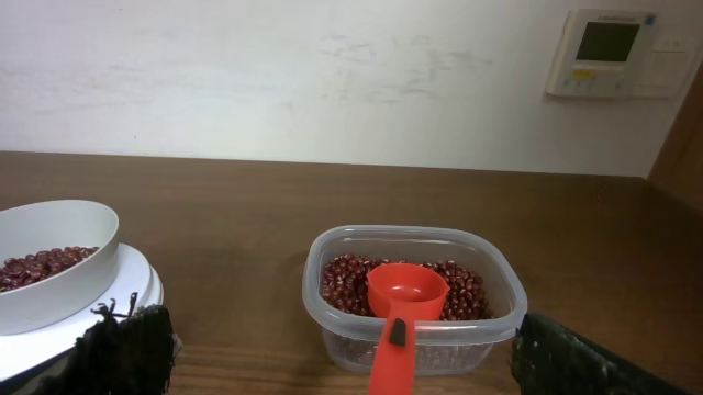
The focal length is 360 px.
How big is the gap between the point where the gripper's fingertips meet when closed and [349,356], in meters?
0.185

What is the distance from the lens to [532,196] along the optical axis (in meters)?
0.556

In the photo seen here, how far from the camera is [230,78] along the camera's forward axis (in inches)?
22.03

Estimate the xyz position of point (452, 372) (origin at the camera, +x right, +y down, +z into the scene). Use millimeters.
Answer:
(79, 135, 271)

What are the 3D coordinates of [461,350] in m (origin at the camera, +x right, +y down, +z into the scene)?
(0.081, 0.110, 0.253)

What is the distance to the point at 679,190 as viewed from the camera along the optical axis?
0.594m

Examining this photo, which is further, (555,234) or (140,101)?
(140,101)

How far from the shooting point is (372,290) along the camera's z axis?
254 mm

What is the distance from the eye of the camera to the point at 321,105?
583 millimetres

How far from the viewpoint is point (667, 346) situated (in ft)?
1.026

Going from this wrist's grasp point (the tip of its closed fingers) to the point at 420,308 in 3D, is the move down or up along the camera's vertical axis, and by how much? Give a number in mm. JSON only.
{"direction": "down", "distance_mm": 40}

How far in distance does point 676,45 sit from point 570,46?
17.1cm

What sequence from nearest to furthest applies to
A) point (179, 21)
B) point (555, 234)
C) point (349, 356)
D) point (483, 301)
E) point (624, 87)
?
1. point (349, 356)
2. point (483, 301)
3. point (555, 234)
4. point (179, 21)
5. point (624, 87)

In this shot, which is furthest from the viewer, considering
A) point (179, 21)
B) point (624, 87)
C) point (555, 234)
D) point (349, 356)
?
point (624, 87)

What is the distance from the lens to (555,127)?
1.986 feet

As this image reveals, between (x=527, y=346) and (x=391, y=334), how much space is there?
0.128m

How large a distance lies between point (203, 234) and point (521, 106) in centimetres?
52.4

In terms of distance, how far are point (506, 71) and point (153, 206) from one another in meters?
0.560

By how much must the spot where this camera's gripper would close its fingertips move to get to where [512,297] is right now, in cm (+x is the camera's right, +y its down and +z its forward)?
(11.9, 3.9, 16.2)

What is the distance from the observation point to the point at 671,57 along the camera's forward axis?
0.555 m

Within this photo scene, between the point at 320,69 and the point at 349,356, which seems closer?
the point at 349,356

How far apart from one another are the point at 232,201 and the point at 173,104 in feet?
0.706

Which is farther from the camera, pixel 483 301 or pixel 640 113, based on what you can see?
pixel 640 113

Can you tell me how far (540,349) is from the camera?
0.083 m

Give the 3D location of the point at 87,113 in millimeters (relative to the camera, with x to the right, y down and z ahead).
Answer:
(-430, -137, 581)

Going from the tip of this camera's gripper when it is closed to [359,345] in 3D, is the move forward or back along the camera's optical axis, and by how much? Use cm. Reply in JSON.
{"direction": "forward", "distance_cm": 15.4}

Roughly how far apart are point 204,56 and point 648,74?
70.0 cm
